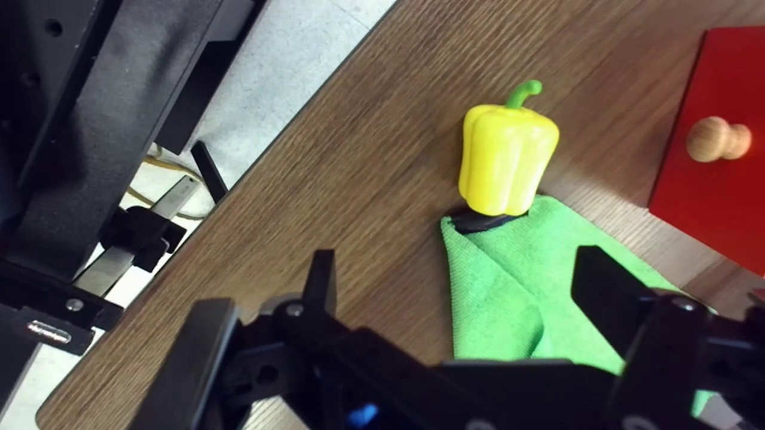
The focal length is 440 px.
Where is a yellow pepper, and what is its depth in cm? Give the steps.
Position in the image: (508, 158)
Endpoints: (504, 214), (514, 89)
Size in the image = sqrt((514 - 504)^2 + (214 - 89)^2) = 125 px
True size: about 7.0 cm
Depth = focal length * true size / size in the image = 440 * 7.0 / 125 = 24.6 cm
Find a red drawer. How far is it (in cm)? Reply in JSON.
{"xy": [727, 190], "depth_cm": 23.0}
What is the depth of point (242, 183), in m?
0.253
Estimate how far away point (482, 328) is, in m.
0.295
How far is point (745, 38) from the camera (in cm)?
22.7
